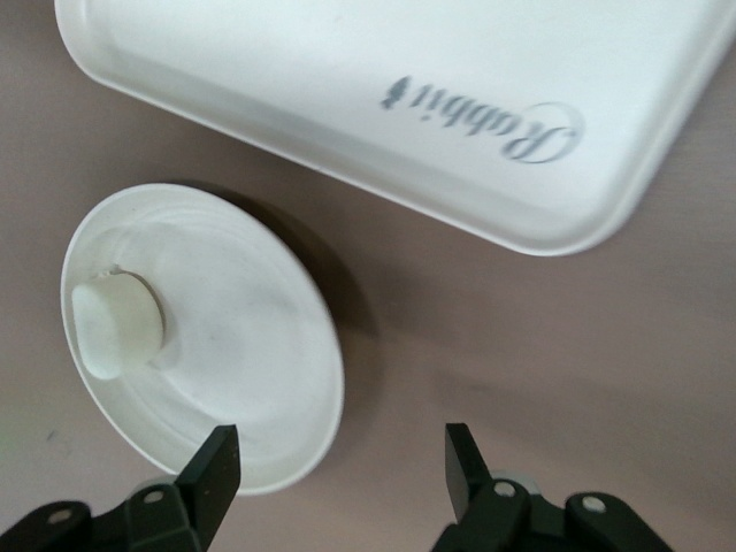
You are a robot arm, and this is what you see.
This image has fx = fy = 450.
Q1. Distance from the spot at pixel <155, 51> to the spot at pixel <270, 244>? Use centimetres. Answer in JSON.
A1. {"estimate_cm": 12.4}

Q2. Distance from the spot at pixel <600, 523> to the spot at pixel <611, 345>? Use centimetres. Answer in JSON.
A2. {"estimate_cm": 13.5}

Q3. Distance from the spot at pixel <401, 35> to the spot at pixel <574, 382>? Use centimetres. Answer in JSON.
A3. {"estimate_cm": 18.5}

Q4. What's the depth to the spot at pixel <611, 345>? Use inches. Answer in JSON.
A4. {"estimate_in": 8.3}

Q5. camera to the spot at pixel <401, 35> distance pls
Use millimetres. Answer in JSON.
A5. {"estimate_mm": 198}

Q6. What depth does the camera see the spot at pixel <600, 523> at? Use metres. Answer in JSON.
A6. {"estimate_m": 0.094}

